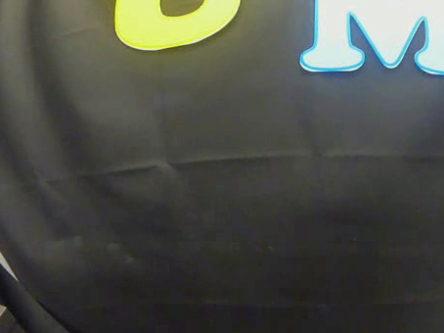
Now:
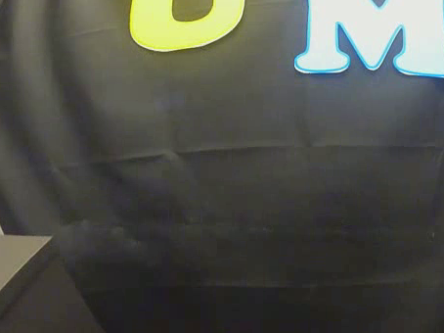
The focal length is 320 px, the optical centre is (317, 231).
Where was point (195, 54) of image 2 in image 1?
[187, 52]
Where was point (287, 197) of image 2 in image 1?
[294, 212]
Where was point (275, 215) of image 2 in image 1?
[281, 232]
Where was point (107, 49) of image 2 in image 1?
[91, 50]
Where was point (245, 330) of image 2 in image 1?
out of view
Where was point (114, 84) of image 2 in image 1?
[101, 89]
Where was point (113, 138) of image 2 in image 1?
[102, 148]
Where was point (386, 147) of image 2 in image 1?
[407, 156]
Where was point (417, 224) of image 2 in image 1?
[438, 241]
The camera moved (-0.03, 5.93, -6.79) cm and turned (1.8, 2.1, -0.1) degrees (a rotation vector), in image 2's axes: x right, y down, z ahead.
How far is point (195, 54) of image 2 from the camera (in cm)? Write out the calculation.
Same point in image 1: (187, 52)
Lens distortion: too large to triangulate
Depth by eye ~ 53.4 cm
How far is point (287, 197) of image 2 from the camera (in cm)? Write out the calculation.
Same point in image 1: (294, 212)
Lens distortion: too large to triangulate
Depth by eye ~ 65.9 cm
